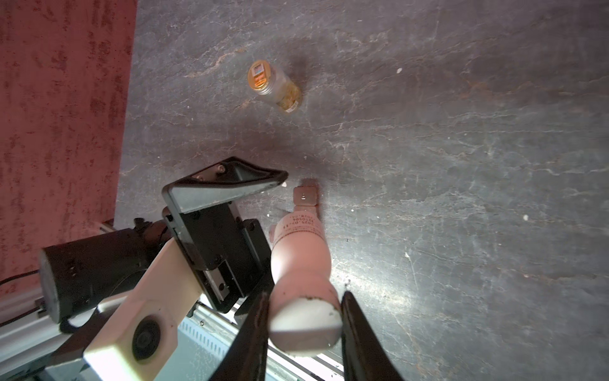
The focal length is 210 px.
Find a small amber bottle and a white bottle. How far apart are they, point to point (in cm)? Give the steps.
Small amber bottle: at (269, 81), depth ~ 28.7 cm
White bottle: at (305, 322), depth ~ 7.9 cm
Gap across the image ~ 18.3 cm
Depth gap = 28.7 - 7.9 = 20.8 cm
Distance = sqrt(gap across the image**2 + depth gap**2) = sqrt(18.3**2 + 20.8**2) = 27.7 cm
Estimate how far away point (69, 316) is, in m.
0.168
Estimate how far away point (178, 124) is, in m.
0.493
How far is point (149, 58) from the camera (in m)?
0.531
